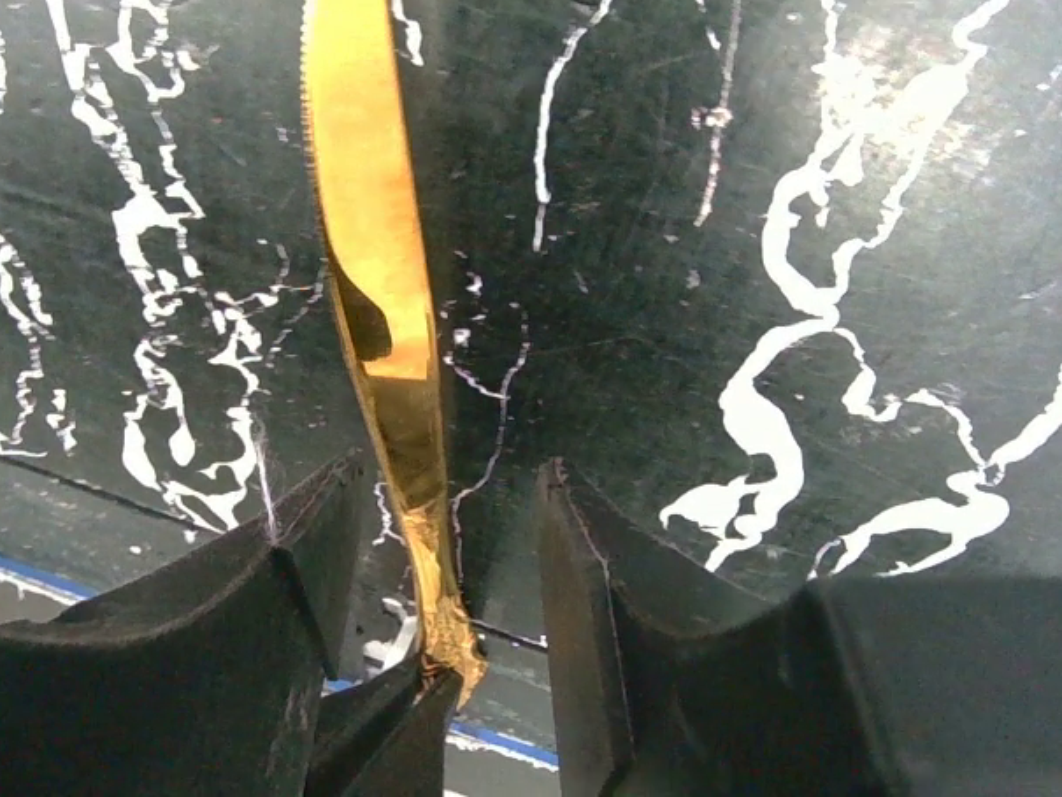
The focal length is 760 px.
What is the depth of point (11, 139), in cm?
15.7
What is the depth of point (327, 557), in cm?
11.3
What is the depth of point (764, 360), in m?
0.147
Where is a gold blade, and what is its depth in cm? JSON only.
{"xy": [350, 81], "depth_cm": 12.7}
